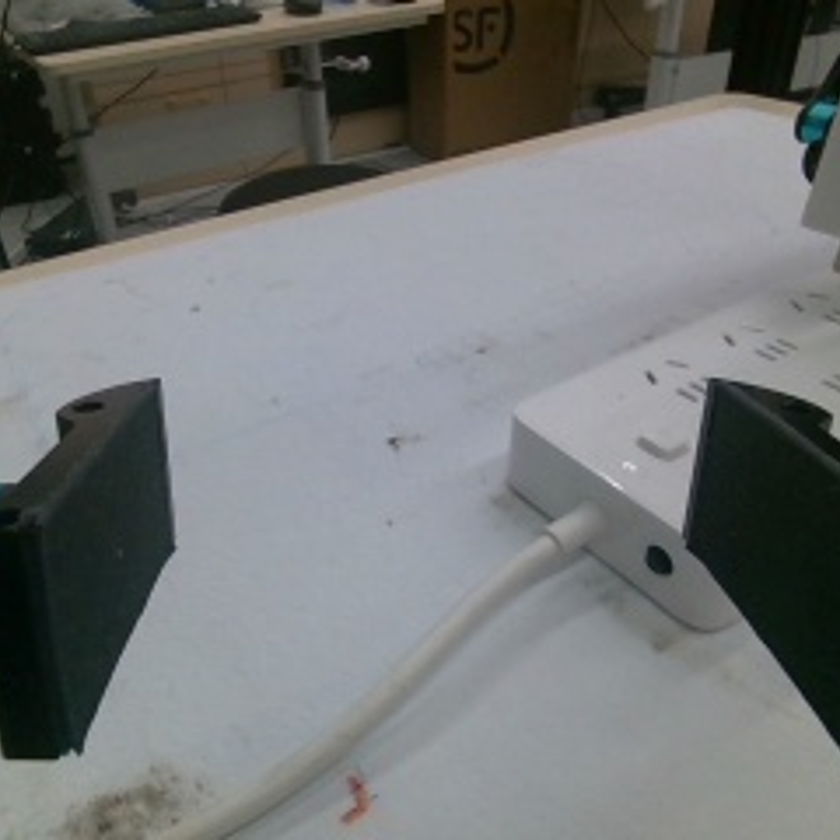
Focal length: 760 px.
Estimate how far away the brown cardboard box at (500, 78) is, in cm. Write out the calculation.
True span ~ 58.3 cm
Edges: (411, 78), (572, 78)
Span in the image = 572 - 411 = 161 px
Depth = focal length * true span / span in the image = 760 * 58.3 / 161 = 275.2 cm
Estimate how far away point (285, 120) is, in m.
2.001
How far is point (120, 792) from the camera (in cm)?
18.4
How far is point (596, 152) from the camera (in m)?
0.560
